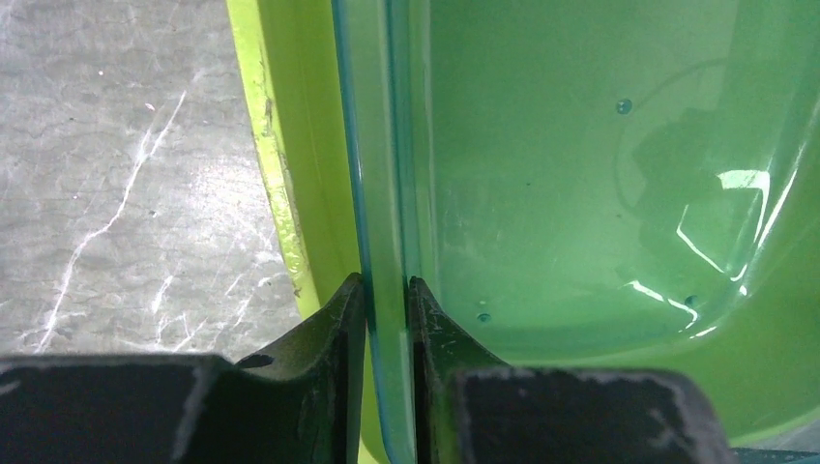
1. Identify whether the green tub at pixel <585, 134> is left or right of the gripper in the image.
Horizontally, the green tub at pixel <585, 134> is offset from the gripper to the right.
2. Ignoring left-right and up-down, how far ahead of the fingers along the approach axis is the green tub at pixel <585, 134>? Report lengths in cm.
In the pointing direction, the distance still to close between the jaws and the green tub at pixel <585, 134> is 9.3 cm.
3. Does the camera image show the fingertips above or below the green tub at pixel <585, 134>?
The fingertips appear below the green tub at pixel <585, 134> in the camera image.
